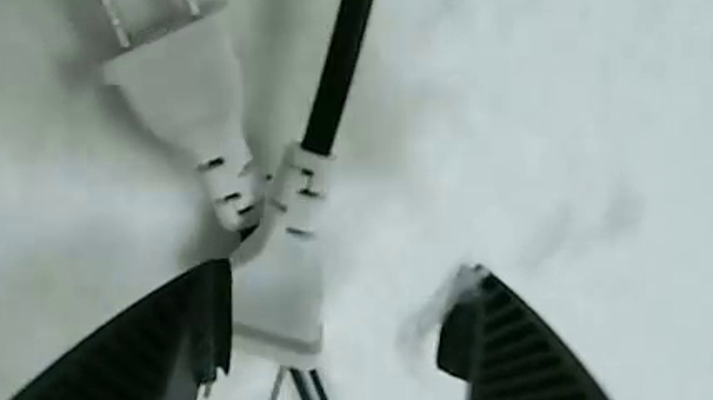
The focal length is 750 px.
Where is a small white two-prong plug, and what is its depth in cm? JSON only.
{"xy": [175, 70], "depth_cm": 13.6}
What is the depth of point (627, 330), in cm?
15.9
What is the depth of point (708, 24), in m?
0.139
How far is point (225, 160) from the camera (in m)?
0.142
